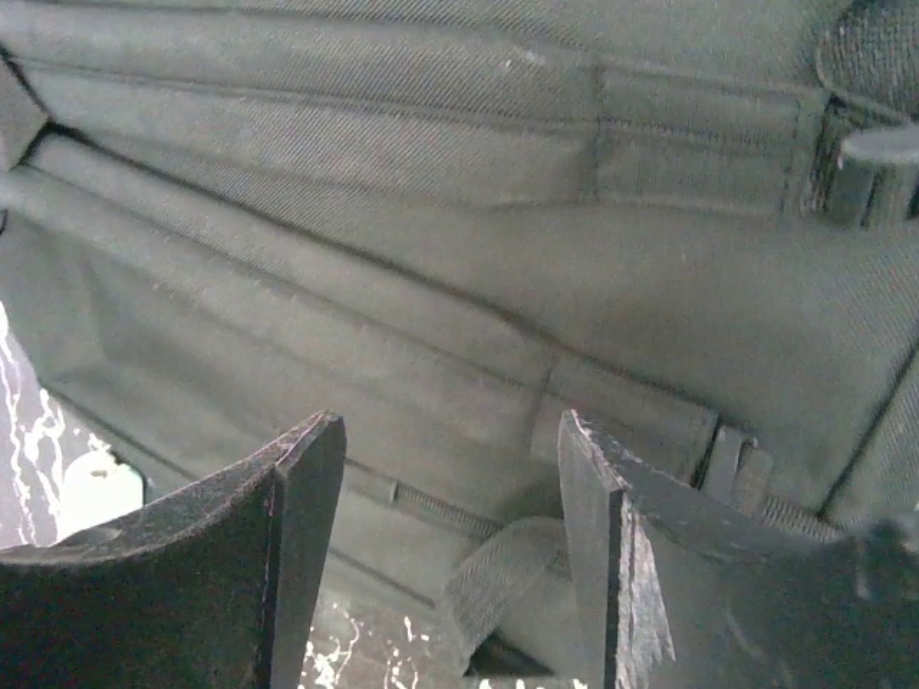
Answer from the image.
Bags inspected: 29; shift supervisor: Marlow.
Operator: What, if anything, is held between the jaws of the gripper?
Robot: Nothing is held.
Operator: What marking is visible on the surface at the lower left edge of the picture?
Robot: The surface has irregular white veins resembling those of marble.
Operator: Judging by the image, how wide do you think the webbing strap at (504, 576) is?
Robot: 2.3 centimeters
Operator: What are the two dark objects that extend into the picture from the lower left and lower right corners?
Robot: They are the fingers of the gripper.
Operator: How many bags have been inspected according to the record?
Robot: According to the record, 29 bags have been inspected.
